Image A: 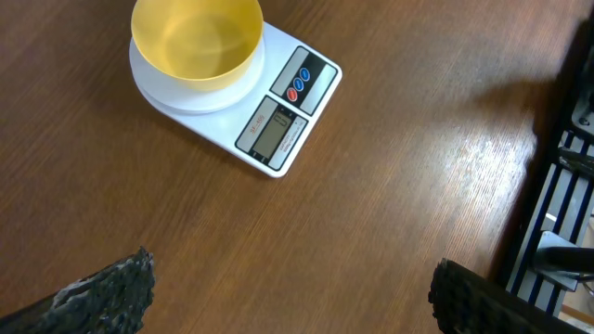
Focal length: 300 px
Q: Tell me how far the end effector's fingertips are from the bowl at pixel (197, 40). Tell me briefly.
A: 11.7 inches, roughly.
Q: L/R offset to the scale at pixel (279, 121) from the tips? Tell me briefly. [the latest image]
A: Something like 0.8 inches left.
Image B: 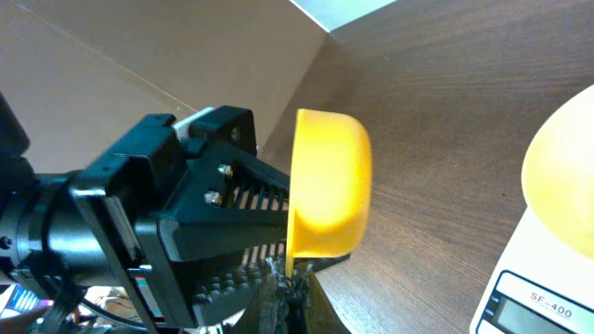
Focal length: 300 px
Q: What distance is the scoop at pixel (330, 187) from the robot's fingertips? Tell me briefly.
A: 1.2 inches from the fingertips.
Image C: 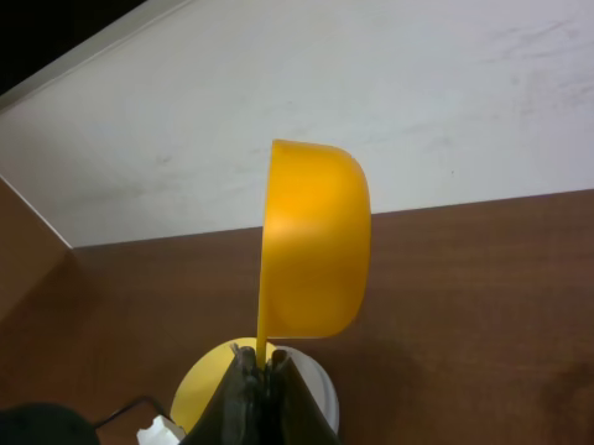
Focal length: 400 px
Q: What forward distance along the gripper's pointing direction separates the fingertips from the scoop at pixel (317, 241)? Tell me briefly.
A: 0.4 inches along the approach axis.
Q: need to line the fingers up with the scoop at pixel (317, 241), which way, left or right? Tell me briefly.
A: Right, I think.
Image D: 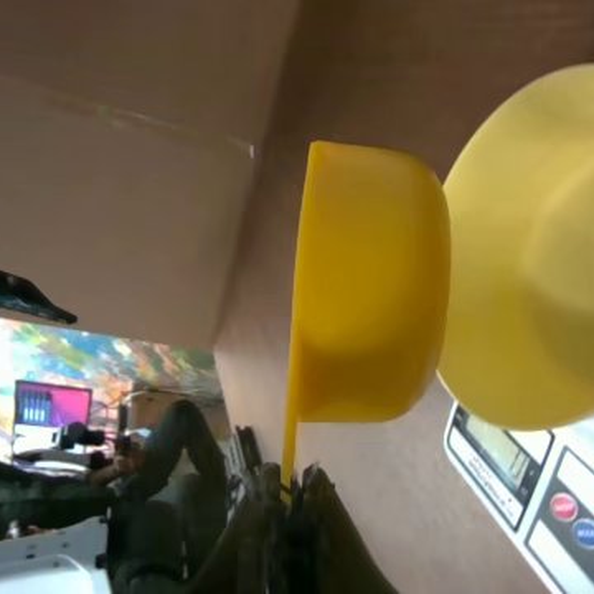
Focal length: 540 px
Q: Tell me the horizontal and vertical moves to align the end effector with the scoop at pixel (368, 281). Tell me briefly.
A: 0.5 inches right and 1.3 inches up should do it.
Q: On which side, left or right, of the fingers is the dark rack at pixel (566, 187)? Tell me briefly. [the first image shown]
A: It's right for the dark rack at pixel (566, 187).
